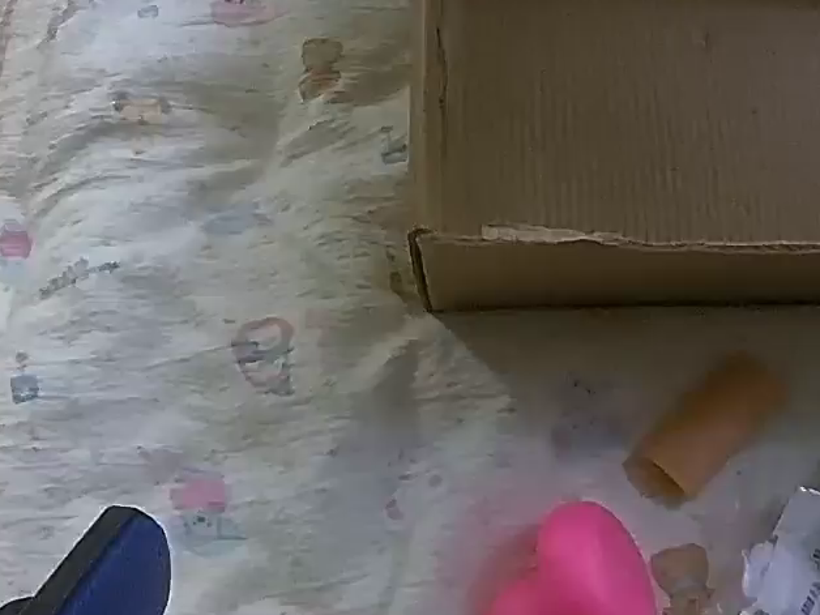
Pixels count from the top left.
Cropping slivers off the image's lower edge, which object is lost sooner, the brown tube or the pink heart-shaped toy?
the pink heart-shaped toy
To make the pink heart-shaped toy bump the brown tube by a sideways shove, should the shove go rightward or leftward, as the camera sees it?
rightward
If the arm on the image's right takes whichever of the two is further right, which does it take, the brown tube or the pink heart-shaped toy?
the brown tube
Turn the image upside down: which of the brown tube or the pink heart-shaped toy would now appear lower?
the brown tube
